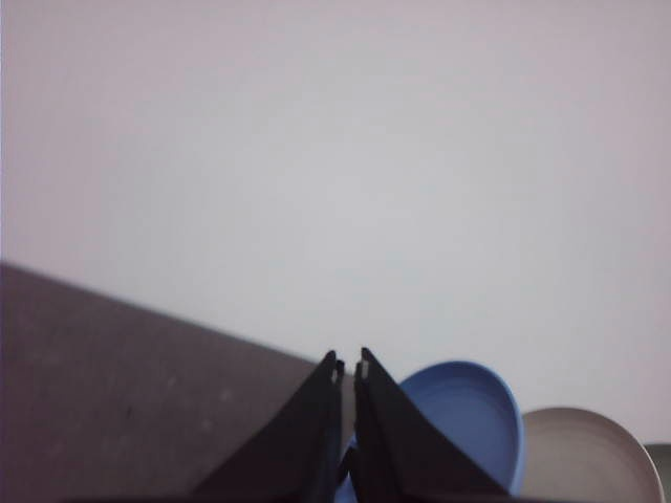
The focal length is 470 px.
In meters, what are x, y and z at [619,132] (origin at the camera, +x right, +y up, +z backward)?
(0.425, 0.186, -0.754)

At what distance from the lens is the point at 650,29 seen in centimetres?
73.1

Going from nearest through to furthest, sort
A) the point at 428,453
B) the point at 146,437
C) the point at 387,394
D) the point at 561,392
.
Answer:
1. the point at 428,453
2. the point at 387,394
3. the point at 146,437
4. the point at 561,392

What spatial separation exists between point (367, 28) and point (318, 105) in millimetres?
131

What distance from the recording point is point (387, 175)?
74.5 cm

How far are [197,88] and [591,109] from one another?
597 millimetres

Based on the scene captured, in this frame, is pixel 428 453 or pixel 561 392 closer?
pixel 428 453

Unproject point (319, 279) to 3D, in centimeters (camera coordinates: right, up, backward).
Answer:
(-4.8, -4.6, -76.6)

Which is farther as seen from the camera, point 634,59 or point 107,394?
point 634,59

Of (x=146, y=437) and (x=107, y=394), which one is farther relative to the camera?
(x=107, y=394)

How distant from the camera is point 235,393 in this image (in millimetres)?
597

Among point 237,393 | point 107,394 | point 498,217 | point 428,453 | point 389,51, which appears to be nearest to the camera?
point 428,453

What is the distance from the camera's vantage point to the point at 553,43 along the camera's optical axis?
0.724 meters

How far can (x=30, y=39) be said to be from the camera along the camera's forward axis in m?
0.656

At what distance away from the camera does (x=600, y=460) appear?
1.413ft

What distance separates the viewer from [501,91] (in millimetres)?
730

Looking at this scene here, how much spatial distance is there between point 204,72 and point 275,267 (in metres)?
0.303

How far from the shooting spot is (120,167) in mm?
691

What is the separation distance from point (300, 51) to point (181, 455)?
1.800 ft

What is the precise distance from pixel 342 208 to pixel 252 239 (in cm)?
14.8

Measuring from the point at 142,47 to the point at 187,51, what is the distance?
61mm

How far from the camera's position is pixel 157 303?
73.2 centimetres

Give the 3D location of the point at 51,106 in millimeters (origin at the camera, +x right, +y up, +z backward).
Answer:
(-417, 203, -671)
